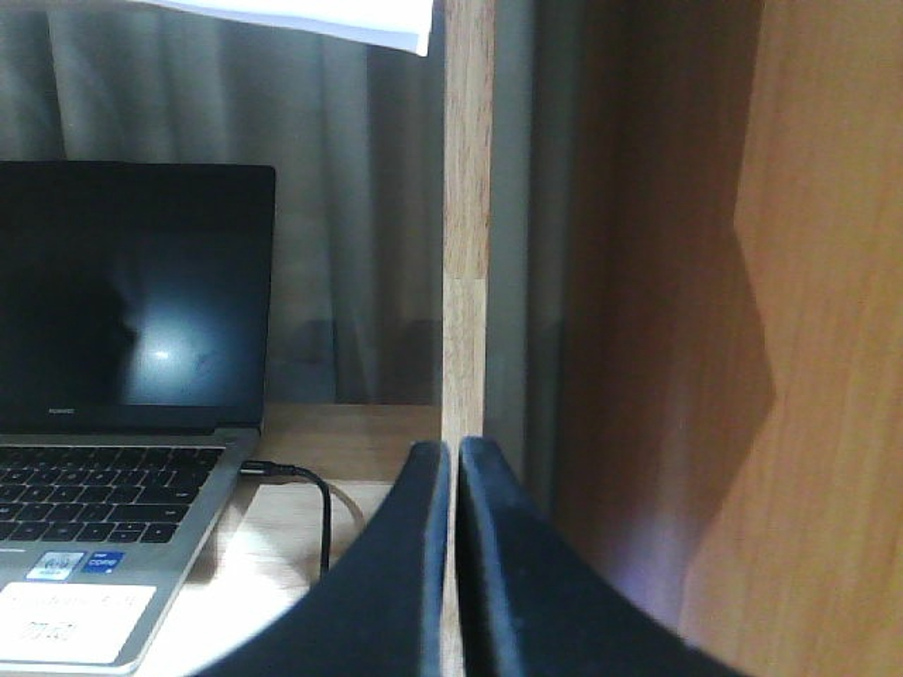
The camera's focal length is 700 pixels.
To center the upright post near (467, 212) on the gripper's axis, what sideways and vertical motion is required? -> 0.3 inches right; 0.4 inches up.
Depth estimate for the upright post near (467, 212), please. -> Around 10.7 inches.
